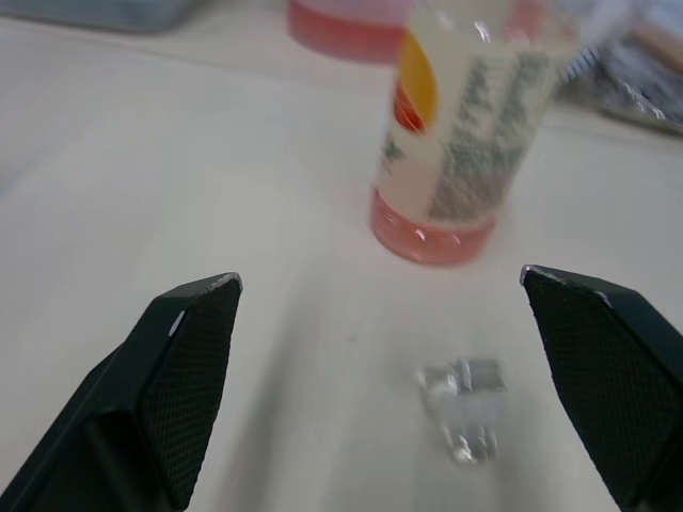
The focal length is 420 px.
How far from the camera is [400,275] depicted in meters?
0.205

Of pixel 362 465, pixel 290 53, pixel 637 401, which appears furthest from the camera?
pixel 290 53

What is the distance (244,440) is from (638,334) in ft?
0.400

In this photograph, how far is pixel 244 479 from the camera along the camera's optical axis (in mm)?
133

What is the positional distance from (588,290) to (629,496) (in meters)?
0.034

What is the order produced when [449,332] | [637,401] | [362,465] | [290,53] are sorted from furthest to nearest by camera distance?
[290,53]
[449,332]
[362,465]
[637,401]

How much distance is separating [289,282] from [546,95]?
12.8 cm

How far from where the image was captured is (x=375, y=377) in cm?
16.3

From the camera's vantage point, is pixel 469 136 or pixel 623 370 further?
pixel 469 136

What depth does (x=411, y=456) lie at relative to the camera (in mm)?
142

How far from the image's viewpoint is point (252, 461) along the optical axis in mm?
138

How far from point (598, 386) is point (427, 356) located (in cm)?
9.9

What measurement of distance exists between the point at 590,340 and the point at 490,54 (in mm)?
97

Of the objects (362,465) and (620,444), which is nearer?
(620,444)

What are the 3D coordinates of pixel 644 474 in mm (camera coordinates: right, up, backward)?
(47, -35, -64)

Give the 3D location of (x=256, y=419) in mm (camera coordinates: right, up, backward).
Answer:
(-30, -60, -147)

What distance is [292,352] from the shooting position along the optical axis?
0.168 m

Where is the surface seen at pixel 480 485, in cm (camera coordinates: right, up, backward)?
(4.5, -7.7, -13.6)

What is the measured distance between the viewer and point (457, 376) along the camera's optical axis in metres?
0.163

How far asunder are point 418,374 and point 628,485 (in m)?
0.099

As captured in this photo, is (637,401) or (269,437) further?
(269,437)

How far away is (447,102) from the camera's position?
145 millimetres

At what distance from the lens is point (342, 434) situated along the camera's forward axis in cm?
14.6
